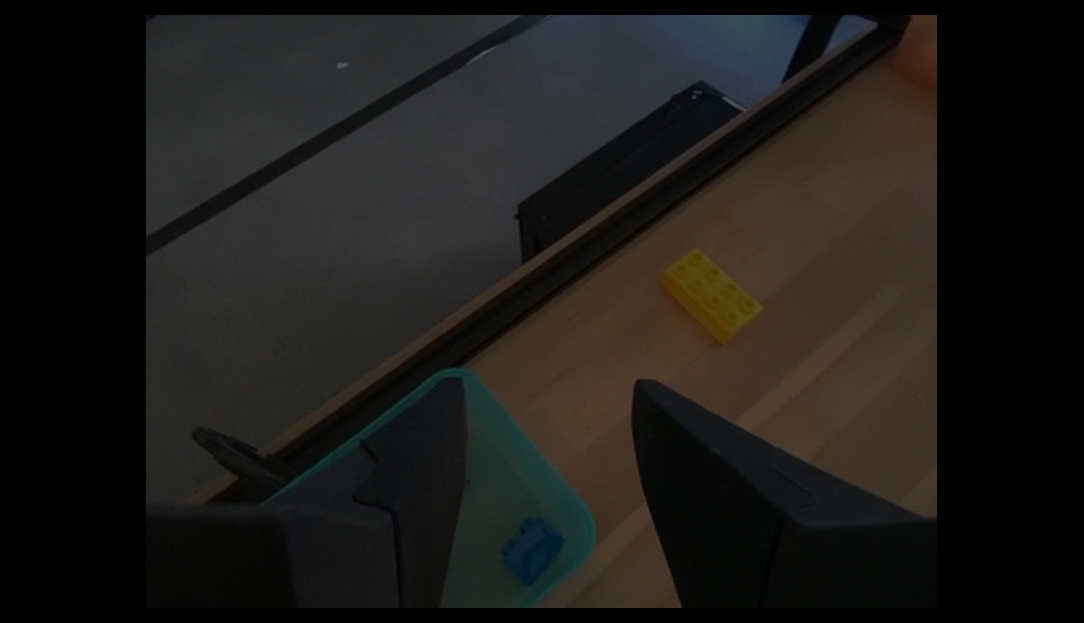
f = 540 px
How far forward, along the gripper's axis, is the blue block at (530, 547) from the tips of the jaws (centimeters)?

Around 11.8cm.

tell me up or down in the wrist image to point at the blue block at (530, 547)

Down.

